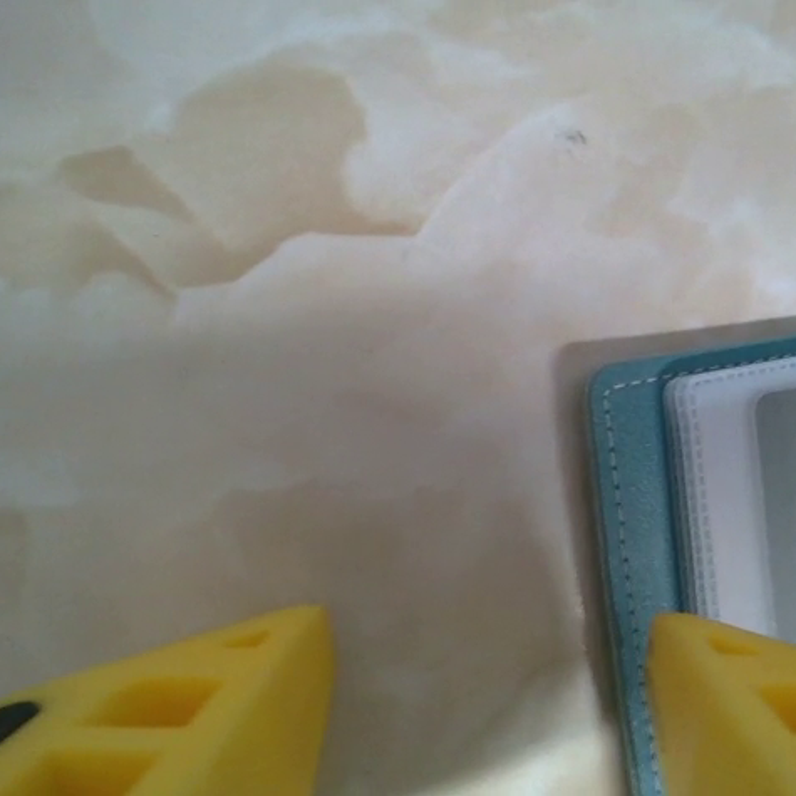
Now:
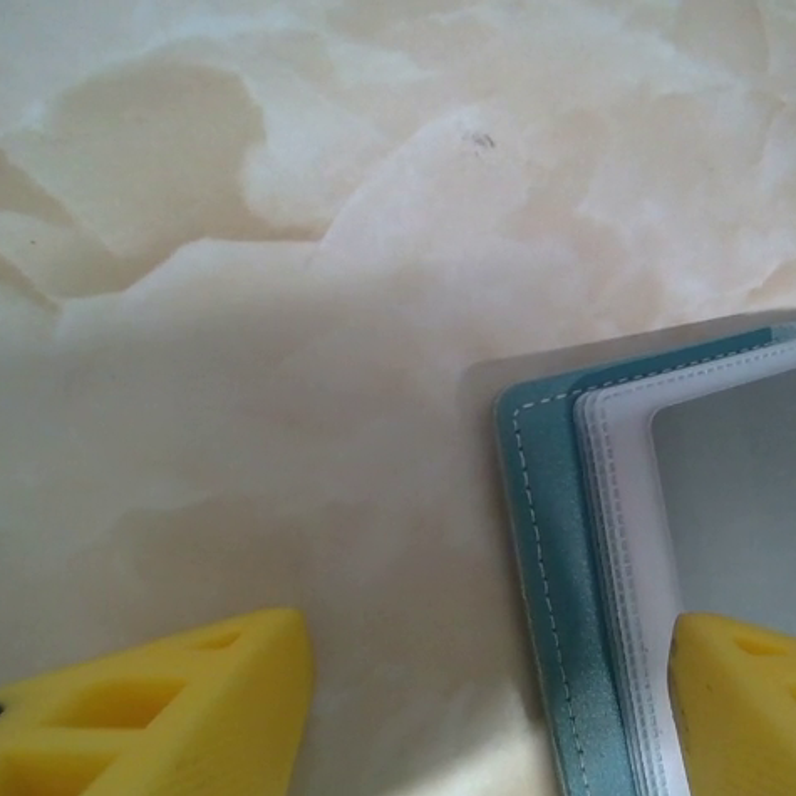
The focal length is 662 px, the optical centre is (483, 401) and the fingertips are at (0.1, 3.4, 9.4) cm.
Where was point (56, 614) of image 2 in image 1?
[164, 586]
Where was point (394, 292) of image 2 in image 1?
[485, 287]
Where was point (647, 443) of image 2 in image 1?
[736, 432]
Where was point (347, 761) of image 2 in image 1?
[426, 741]
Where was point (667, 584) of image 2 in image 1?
[755, 578]
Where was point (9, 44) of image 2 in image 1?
[136, 49]
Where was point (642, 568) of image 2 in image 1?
[724, 560]
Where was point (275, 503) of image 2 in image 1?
[367, 487]
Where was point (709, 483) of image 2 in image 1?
out of view
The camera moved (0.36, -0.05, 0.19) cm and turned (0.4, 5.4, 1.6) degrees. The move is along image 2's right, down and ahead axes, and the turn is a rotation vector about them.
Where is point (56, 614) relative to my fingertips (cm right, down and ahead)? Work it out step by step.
In image 1: (164, 586)
Lens distortion: too large to triangulate
Depth by eye ≈ 8.2 cm
Right of the camera = (x − centre x) × depth / focal length = (56 − 483) × 8.2 / 662 = -5.3 cm
Down from the camera = (y − centre y) × depth / focal length = (614 − 401) × 8.2 / 662 = 2.6 cm
Offset = (right, down, depth) − fingertips = (-5.3, 2.6, 8.2) − (0.1, 3.4, 9.4) = (-5.4, -0.8, -1.2) cm
If I closed now, would that point be between the fingertips? no
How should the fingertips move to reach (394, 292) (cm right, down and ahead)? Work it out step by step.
In image 1: (485, 287)
Lens distortion: small
Corrected for the turn = (485, 287) rotated by (-0.4, -5.4, -1.6) degrees = (419, 292)
Disparity in x = 419 − 394 = 25 px
Pixels from centre = 419 − 483 = -64 px
Depth = (focal length × move right − pixels from centre × move ahead) / disparity = (662 × 0.36 − (-64) × 0.19) / 25 = (238.32 − (-12.16)) / 25 = 250.48 / 25 = 10.0 cm
Right of the camera = (x − centre x) × depth / focal length = (394 − 483) × 10.0 / 662 = -1.3 cm
Down from the camera = (y − centre y) × depth / focal length = (292 − 401) × 10.0 / 662 = -1.6 cm
Offset = (right, down, depth) − fingertips = (-1.3, -1.6, 10.0) − (0.1, 3.4, 9.4) = (-1.4, -5.0, 0.6) cm
If I closed now, would that point be between the fingertips? no
